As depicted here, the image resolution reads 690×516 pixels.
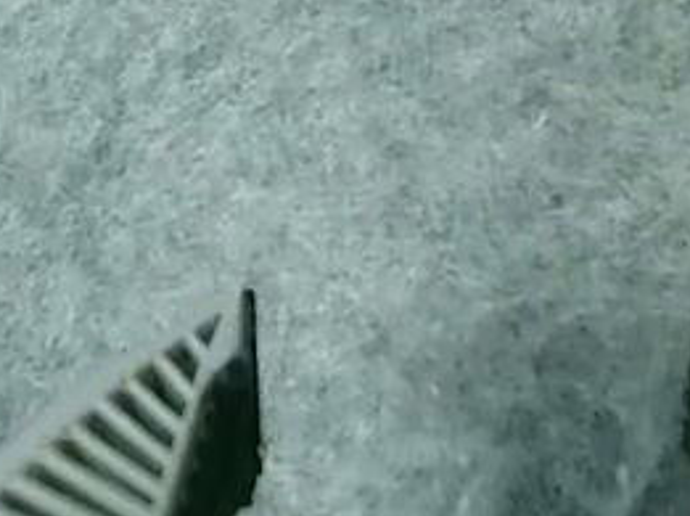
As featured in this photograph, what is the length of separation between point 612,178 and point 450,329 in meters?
0.032

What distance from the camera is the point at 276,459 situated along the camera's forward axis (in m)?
0.176

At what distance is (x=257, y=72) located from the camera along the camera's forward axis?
0.198 meters

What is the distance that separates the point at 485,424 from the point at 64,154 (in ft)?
0.283

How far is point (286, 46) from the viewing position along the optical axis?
0.648 ft

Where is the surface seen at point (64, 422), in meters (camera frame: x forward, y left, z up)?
(0.107, 0.024, -0.014)

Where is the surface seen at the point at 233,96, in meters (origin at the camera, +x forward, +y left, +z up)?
(0.197, 0.019, 0.027)

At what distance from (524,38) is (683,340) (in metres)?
0.053

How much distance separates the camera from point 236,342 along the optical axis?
0.392 feet

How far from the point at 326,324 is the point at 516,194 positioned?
0.034 meters

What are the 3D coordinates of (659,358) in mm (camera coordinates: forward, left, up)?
(164, -43, -14)

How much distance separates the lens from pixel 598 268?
17.0cm

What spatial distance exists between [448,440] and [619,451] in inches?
0.92

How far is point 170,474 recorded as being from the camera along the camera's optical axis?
101 millimetres

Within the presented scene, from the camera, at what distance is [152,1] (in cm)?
20.9

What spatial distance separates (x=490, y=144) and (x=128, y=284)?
2.42 inches

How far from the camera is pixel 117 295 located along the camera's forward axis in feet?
0.631

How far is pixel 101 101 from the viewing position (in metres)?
0.205
